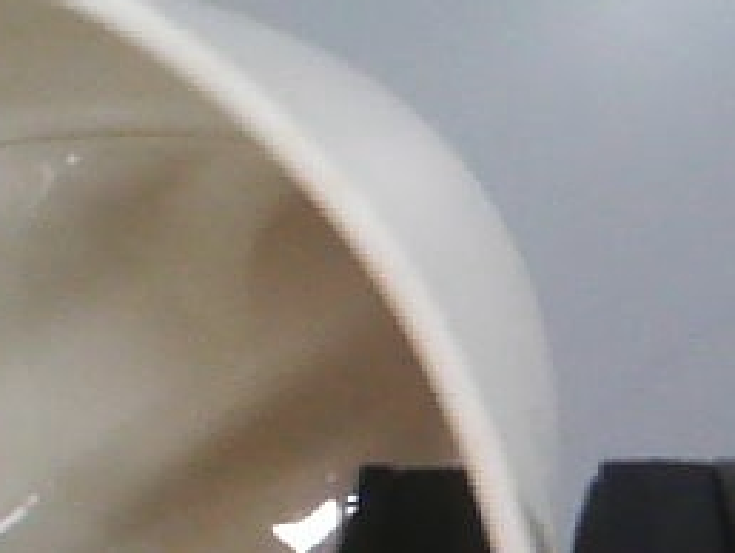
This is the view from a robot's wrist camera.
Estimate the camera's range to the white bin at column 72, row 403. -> 188 millimetres
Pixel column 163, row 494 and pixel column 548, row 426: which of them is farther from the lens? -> pixel column 163, row 494
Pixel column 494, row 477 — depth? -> 93 millimetres
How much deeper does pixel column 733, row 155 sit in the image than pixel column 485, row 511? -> 1250 millimetres
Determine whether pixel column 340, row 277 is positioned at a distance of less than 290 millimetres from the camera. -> yes
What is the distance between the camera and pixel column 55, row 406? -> 188 millimetres
